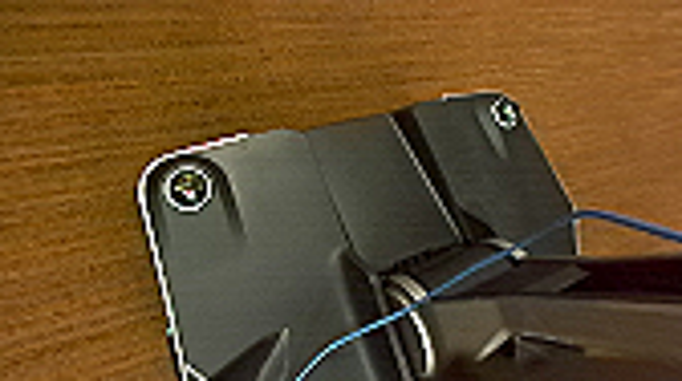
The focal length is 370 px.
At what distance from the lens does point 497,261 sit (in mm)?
420

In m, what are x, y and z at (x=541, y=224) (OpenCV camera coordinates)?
(0.329, 0.056, 0.602)

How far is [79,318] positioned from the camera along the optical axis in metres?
0.557

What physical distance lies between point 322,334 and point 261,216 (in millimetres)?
161

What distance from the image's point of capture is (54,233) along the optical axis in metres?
0.515

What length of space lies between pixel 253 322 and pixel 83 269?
27.6 cm

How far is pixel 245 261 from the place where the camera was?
1.463 ft

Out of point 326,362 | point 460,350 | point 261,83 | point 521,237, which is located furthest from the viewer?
point 261,83

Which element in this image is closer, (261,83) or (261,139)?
(261,139)

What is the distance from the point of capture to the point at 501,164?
0.621 metres

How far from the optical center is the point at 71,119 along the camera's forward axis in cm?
67.9

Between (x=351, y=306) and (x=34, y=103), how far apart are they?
69.6 cm

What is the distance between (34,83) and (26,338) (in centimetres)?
46.9

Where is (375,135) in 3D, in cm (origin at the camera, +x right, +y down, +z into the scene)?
(5.9, -9.2, 62.1)

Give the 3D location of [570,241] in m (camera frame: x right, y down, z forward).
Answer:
(0.384, 0.085, 0.616)

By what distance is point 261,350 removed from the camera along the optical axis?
10.7 cm

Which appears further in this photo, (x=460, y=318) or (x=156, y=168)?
(x=156, y=168)

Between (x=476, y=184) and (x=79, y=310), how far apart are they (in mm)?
634

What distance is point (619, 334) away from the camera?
22.2 centimetres

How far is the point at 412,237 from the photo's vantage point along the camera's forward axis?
1.798 ft

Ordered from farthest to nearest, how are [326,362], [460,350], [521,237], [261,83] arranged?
1. [261,83]
2. [521,237]
3. [326,362]
4. [460,350]

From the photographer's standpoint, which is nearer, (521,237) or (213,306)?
(213,306)

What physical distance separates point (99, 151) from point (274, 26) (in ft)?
1.571
